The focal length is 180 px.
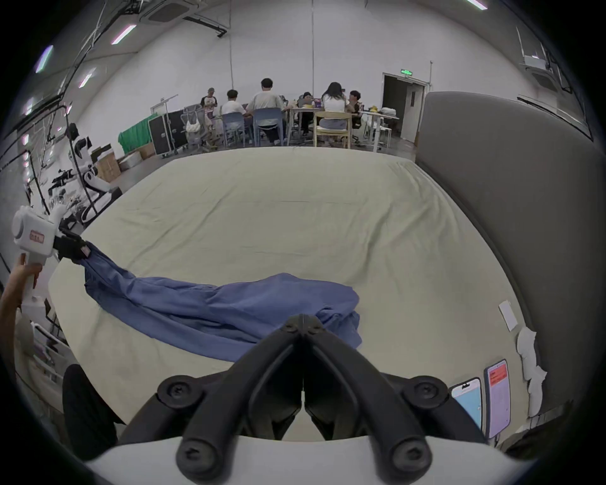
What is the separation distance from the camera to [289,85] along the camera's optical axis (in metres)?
4.045

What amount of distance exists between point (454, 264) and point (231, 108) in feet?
12.132

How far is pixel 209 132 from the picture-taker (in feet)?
10.171

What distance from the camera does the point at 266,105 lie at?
2.277 metres

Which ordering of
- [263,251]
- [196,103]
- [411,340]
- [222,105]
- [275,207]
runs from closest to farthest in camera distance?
1. [411,340]
2. [263,251]
3. [275,207]
4. [222,105]
5. [196,103]

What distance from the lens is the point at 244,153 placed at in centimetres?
106.0

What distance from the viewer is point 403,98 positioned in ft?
13.900

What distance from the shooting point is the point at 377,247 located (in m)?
0.407

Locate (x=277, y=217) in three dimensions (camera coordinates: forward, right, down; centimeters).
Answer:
(49.8, -7.1, -7.2)

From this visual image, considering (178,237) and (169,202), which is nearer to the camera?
(178,237)

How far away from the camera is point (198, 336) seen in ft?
0.805

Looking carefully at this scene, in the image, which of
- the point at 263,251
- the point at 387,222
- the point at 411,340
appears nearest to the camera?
the point at 411,340

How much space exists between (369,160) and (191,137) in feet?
12.444

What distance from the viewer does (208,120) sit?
303.3 centimetres

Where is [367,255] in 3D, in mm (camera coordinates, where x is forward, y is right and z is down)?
(387, 144, 29)

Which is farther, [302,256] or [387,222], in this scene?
[387,222]

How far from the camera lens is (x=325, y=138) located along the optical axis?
2.915 meters

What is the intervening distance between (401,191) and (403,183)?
0.107 metres

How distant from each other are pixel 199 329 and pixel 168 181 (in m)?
0.959

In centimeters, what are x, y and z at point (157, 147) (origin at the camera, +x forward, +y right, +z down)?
(358.8, -422.6, -277.6)

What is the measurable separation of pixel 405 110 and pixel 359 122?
3367 mm

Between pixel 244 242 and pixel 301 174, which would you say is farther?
pixel 301 174

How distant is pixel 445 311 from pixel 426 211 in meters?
0.380
